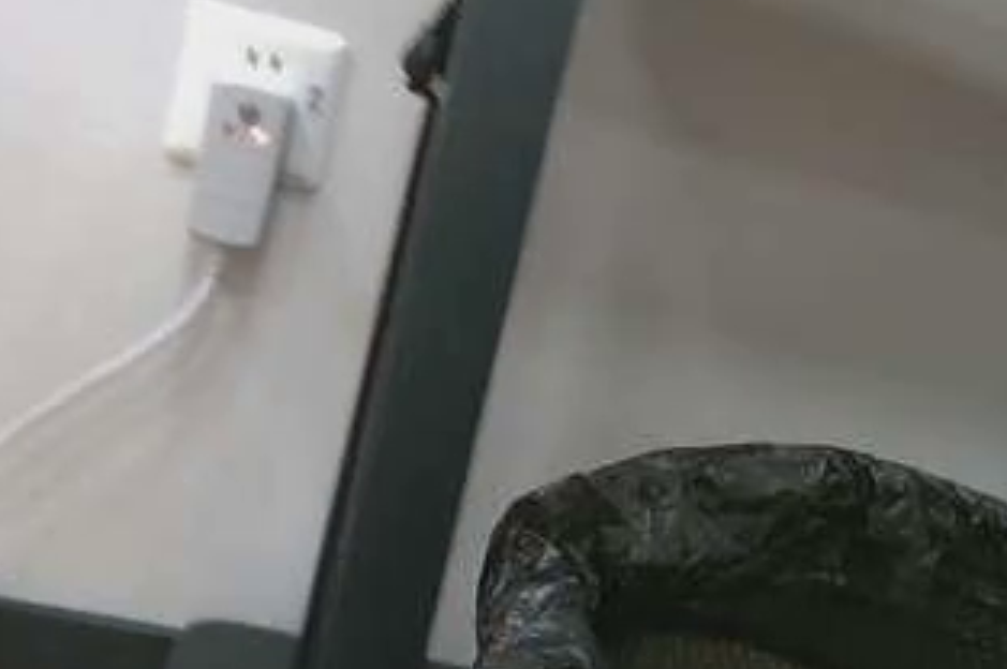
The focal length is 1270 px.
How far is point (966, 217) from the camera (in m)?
0.76
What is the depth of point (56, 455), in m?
0.76
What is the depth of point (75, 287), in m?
0.73
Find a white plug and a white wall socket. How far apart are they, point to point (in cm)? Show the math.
White plug: at (242, 146), depth ≈ 67.1 cm
White wall socket: at (252, 49), depth ≈ 68.8 cm
Difference across the image ≈ 5.6 cm
Depth difference = 68.8 − 67.1 = 1.7 cm
Distance = √(difference across the image² + depth difference²) = √(5.6² + 1.7²) = 5.9 cm
